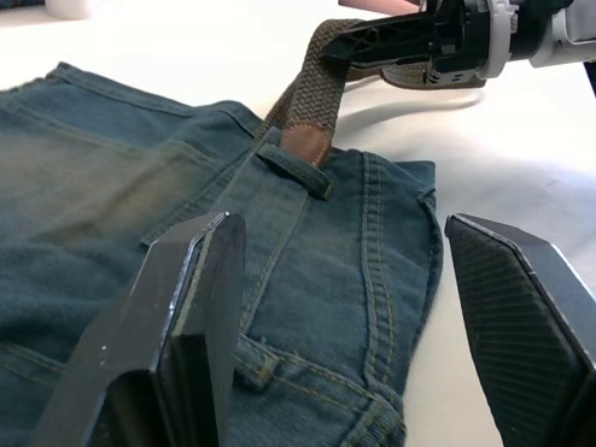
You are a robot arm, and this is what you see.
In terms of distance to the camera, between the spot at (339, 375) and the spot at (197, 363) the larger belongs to the spot at (339, 375).
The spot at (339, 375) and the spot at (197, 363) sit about 145 mm from each other.
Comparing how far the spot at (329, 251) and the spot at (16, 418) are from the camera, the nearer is the spot at (16, 418).
